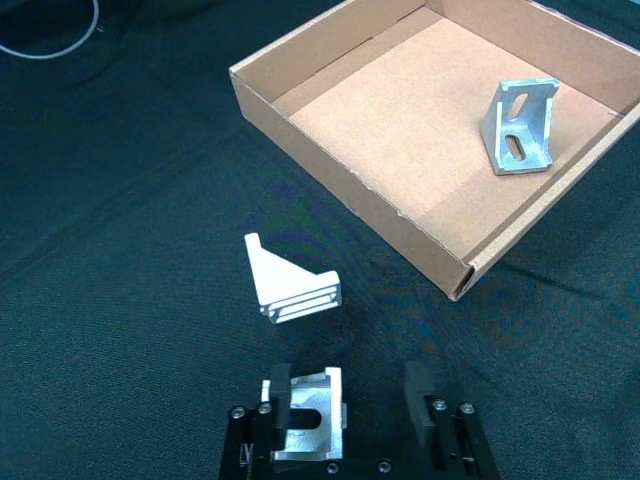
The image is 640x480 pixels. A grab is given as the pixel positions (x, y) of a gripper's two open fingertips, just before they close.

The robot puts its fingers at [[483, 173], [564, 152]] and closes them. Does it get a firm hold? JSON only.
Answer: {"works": false, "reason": "slips"}

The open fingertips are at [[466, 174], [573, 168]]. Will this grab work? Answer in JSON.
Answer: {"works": false, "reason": "blocked"}

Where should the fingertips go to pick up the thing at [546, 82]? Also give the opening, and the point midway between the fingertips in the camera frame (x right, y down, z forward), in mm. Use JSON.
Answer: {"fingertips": [[452, 129], [575, 124]], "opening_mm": 80, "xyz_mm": [127, -74, 255]}

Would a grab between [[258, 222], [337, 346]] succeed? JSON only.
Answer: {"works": true}

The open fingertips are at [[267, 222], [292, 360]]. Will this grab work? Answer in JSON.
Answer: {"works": true}

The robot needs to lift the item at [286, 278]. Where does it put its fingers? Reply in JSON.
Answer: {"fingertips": [[268, 231], [312, 337]]}

